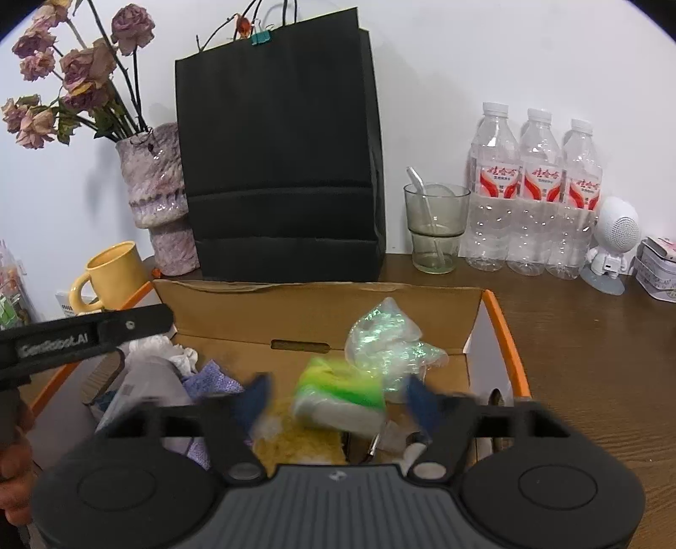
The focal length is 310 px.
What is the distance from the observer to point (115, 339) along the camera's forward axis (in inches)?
4.59

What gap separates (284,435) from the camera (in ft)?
0.519

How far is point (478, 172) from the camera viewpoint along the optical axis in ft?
1.091

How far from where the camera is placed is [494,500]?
0.043m

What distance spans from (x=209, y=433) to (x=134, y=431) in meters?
0.026

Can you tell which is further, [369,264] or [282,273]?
[282,273]

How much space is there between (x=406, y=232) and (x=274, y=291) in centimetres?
25.4

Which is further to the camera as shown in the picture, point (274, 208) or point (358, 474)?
point (274, 208)

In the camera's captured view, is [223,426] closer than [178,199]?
Yes

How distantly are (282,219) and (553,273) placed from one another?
15.19 inches

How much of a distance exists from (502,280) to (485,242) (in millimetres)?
56

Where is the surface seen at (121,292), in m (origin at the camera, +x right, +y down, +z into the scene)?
(-0.327, -0.017, 0.390)

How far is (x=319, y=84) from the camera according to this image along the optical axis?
0.265 m

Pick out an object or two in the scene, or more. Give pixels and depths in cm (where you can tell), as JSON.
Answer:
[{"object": "black paper bag", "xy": [283, 169], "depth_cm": 33.0}, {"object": "glass", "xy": [435, 228]}, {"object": "orange cardboard box", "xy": [499, 321], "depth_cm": 19.4}, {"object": "green tissue pack", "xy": [340, 395], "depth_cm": 13.3}, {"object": "clear iridescent bag", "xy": [385, 338]}]

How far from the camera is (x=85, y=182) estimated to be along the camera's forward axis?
1.781ft

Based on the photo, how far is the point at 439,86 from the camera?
1.063ft

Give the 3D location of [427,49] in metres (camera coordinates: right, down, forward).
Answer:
(0.115, -0.330, 0.297)

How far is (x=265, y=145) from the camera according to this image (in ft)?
1.046
